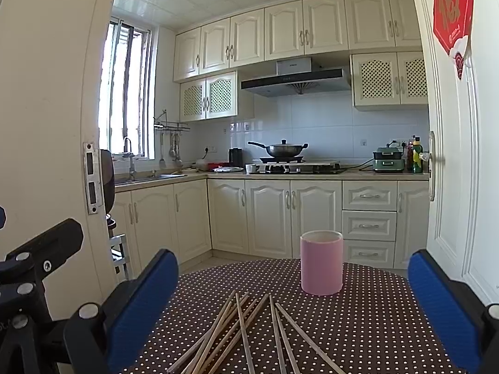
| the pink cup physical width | 0.08 metres |
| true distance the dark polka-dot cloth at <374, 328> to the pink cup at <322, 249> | 0.17 metres |
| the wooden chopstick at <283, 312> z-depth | 0.43 metres |
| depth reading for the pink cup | 0.48 metres |
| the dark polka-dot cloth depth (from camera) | 0.37 metres |
